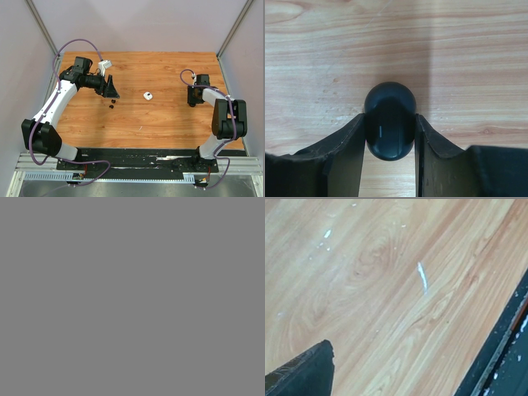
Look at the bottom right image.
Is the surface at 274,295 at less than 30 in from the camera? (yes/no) Yes.
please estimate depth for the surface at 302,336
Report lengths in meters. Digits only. 0.345
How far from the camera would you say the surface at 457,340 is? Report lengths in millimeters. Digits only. 429
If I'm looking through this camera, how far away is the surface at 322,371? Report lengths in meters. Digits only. 0.134
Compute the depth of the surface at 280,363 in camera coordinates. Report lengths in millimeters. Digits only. 336
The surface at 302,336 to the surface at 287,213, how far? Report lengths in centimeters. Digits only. 10.4
